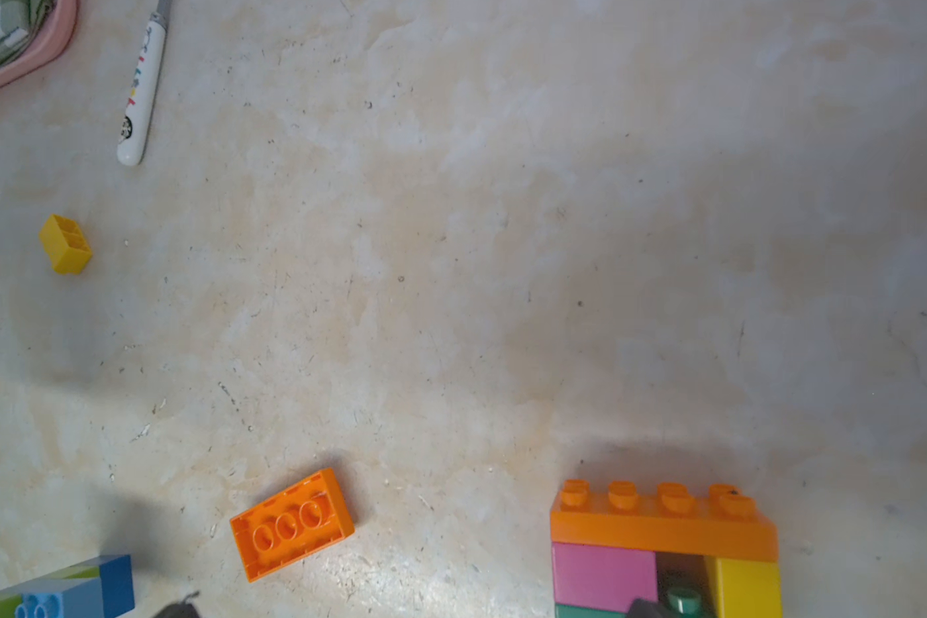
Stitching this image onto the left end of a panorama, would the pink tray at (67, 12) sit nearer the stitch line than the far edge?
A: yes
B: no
B
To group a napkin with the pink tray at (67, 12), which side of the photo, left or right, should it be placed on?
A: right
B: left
B
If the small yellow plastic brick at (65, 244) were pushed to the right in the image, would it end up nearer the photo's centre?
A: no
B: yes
B
